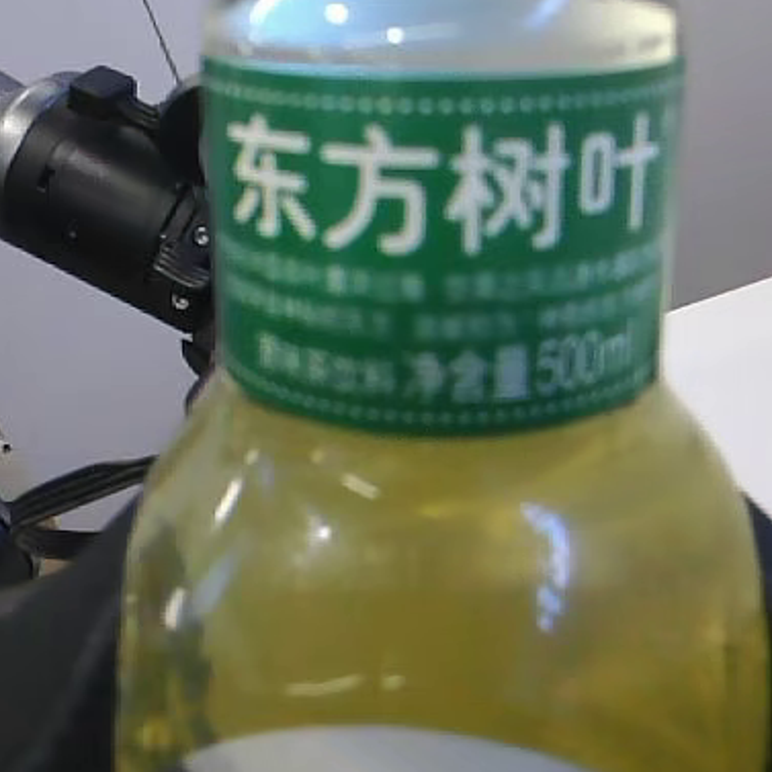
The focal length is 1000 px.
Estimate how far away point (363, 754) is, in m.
0.07
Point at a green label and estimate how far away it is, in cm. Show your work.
Pixel: (441, 250)
Edge pixels: (442, 433), (444, 78)
Span in pixels = sqrt((444 - 442)^2 + (433 - 78)^2) = 355 px
Actual span: about 2.6 cm
Distance from the camera = focal length * actual span / span in pixels = 1000 * 2.6 / 355 = 7.3 cm
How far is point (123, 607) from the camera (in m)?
0.09
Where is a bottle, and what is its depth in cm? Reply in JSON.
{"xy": [445, 558], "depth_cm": 7.4}
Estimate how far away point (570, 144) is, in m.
0.07
